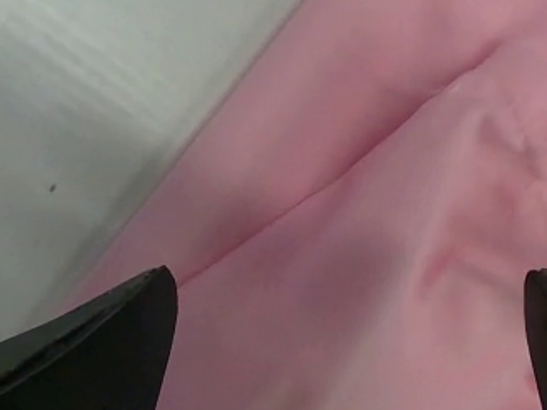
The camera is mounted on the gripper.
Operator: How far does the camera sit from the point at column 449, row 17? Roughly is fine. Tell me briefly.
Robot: 24 cm or so.
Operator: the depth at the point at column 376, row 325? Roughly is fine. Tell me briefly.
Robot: The point at column 376, row 325 sits about 25 cm away.
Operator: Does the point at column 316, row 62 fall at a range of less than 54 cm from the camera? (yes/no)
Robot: yes
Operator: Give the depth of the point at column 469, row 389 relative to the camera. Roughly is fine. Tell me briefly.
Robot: Close to 27 cm.
